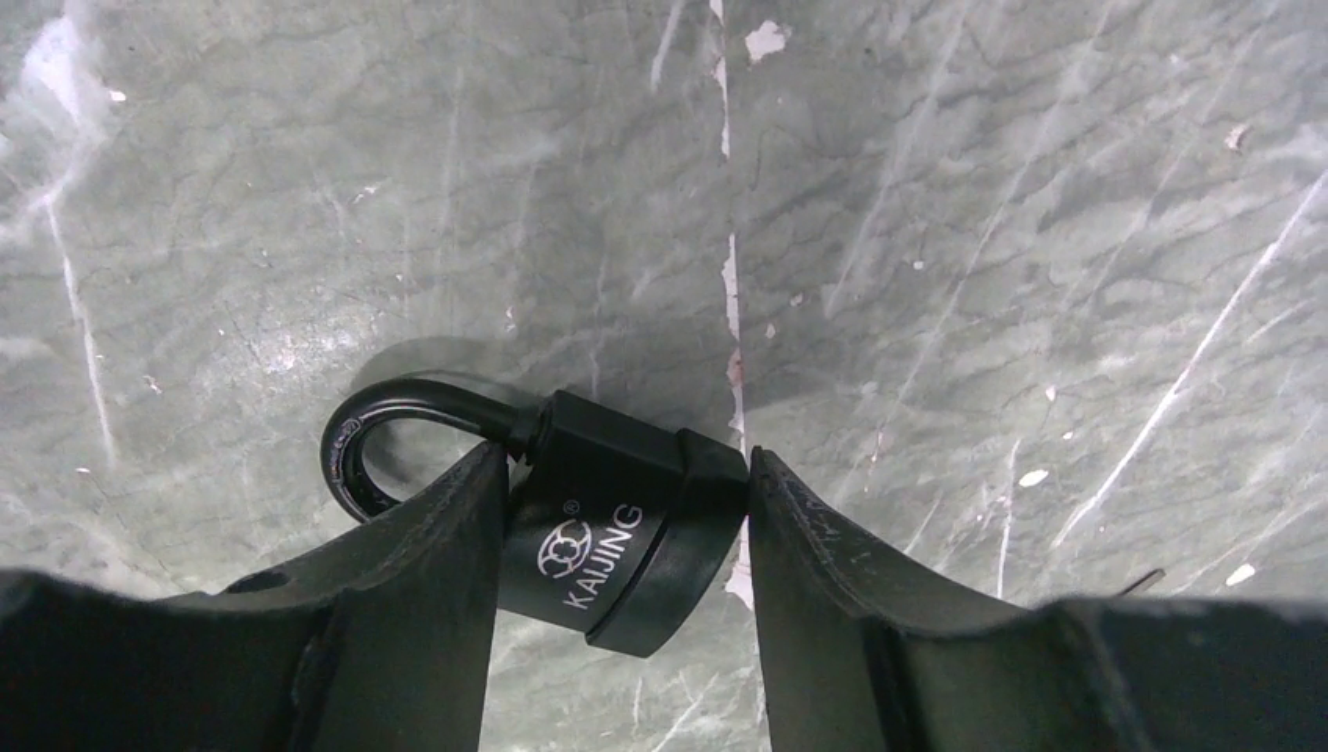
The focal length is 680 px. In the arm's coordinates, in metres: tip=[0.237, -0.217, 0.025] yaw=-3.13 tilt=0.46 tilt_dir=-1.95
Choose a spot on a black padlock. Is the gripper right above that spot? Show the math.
Black padlock: at (628, 497)
Where the gripper would land: (634, 459)
Offset right in the picture ~ -0.002 m
Offset up in the picture ~ -0.004 m
Picture right, in the arm's axes = (cos(yaw), sin(yaw)) = (cos(-3.13), sin(-3.13)) = (-1.000, -0.012)
Picture up, in the arm's axes = (-sin(yaw), cos(yaw)) = (0.012, -1.000)
Move = offset right * picture right + offset up * picture up = -0.002 * (-1.000, -0.012) + (-0.004) * (0.012, -1.000) = (0.002, 0.004) m
Target = tip + move = (0.237, -0.217) + (0.002, 0.004) = (0.239, -0.213) m
Length of the move = sqrt(0.002**2 + 0.004**2) = 0.004 m
Lined up (within 0.02 m)? 0.004 < 0.02, so yes
